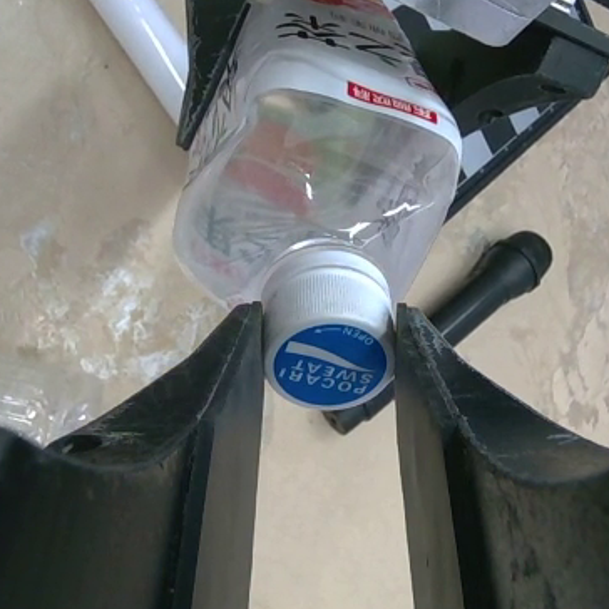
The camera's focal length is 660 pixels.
How far into the scene is the labelled bottle at pixel [325, 156], counting from the camera?
Answer:
approx. 17.2 centimeters
How far am I from the white bottle cap at pixel [328, 308], measured at the fingertips?
Answer:
approx. 1.3 centimeters
